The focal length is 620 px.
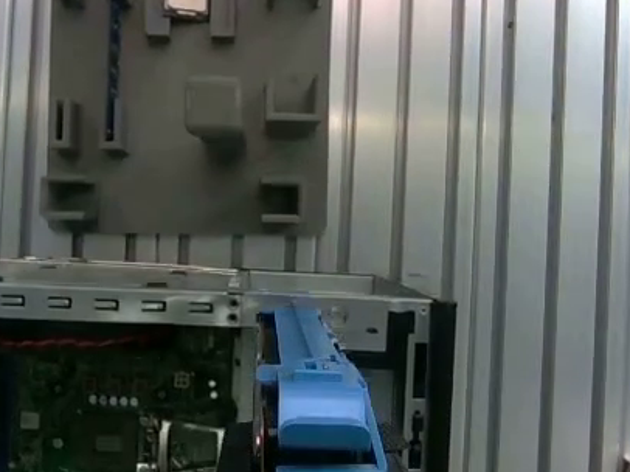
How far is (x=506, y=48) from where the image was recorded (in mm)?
484

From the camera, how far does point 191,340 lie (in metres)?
0.439

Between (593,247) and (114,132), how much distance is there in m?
0.369

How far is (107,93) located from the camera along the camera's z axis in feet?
1.382

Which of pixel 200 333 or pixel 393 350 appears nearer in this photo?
pixel 393 350

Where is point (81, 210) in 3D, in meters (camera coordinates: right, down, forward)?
(-0.166, -0.018, 0.426)

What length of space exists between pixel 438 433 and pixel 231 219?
0.221 m

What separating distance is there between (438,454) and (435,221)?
21.1 centimetres

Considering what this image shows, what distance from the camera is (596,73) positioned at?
0.485 m

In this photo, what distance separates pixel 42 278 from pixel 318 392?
0.229m

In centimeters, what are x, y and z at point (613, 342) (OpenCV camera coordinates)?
(22.7, 8.1, 48.9)

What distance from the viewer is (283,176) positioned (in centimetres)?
42.0

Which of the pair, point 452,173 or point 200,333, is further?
point 452,173

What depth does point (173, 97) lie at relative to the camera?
44.6 cm

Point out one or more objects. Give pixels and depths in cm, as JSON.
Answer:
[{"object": "blue rail", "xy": [318, 432], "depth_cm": 12.0}]

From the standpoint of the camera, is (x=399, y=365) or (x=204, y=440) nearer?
(x=399, y=365)

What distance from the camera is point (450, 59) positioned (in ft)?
1.560

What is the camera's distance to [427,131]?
18.63 inches
